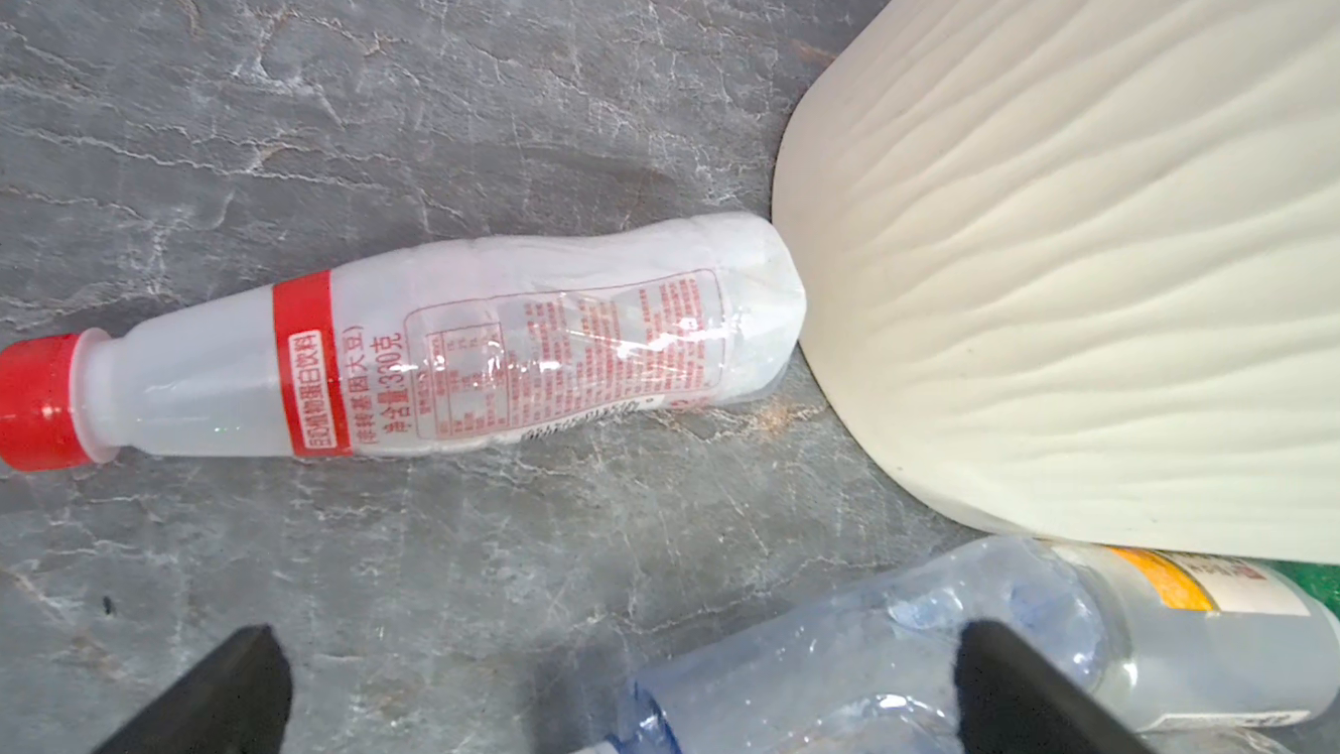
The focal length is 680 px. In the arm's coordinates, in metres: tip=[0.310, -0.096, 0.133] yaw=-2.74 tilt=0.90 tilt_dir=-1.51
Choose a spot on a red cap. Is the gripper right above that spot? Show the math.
Red cap: at (37, 404)
Where the gripper would land: (438, 614)
Gap right in the image ≈ -0.100 m
Gap up in the image ≈ 0.044 m
Image right, in the arm's axes = (cos(yaw), sin(yaw)) = (cos(-2.74), sin(-2.74)) = (-0.920, -0.391)
Image up, in the arm's axes = (-sin(yaw), cos(yaw)) = (0.391, -0.920)
Move = gap right · image right + gap up · image up = -0.100 · (-0.920, -0.391) + 0.044 · (0.391, -0.920) = (0.109, -0.001) m
Goal = tip + move = (0.310, -0.096) + (0.109, -0.001) = (0.419, -0.097) m
Length of the move = √(0.109² + (-0.001)²) = 0.109 m
Lined up (within 0.02 m)? 0.109 ≥ 0.02, so no
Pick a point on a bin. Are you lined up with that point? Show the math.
Bin: at (1197, 211)
Where the gripper would land: (438, 614)
Gap right in the image ≈ 0.121 m
Gap up in the image ≈ 0.076 m
Image right, in the arm's axes = (cos(yaw), sin(yaw)) = (cos(-2.74), sin(-2.74)) = (-0.920, -0.391)
Image up, in the arm's axes = (-sin(yaw), cos(yaw)) = (0.391, -0.920)
Move = gap right · image right + gap up · image up = 0.121 · (-0.920, -0.391) + 0.076 · (0.391, -0.920) = (-0.082, -0.117) m
Goal = tip + move = (0.310, -0.096) + (-0.082, -0.117) = (0.228, -0.213) m
Length of the move = √((-0.082)² + (-0.117)²) = 0.143 m
Lined up (within 0.02 m)? 0.143 ≥ 0.02, so no
